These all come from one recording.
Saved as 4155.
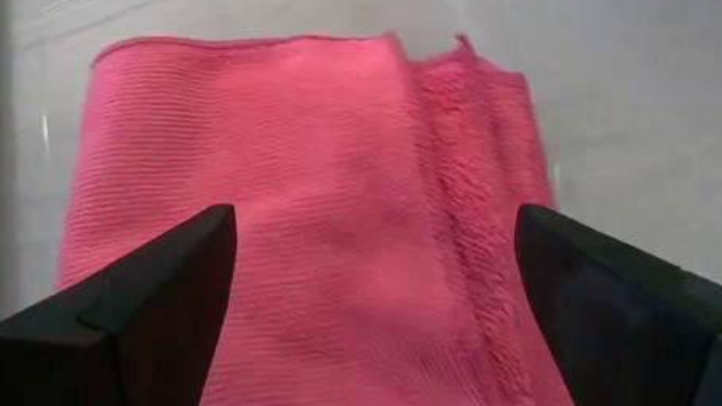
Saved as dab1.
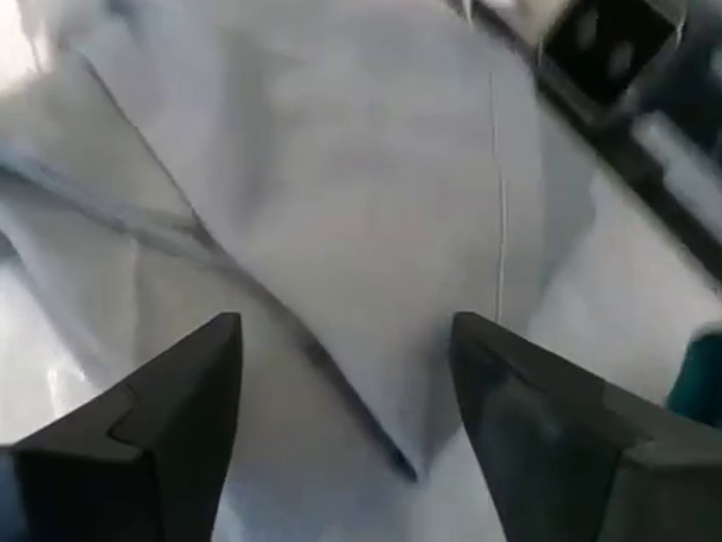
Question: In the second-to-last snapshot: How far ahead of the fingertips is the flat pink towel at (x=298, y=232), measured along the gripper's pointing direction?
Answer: 4.7 centimeters in the pointing direction.

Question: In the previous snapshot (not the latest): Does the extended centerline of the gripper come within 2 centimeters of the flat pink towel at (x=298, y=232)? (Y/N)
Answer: N

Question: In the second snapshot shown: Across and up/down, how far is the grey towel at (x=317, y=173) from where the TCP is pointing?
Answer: 0.7 centimeters to the left and 2.3 centimeters up in the tool frame.

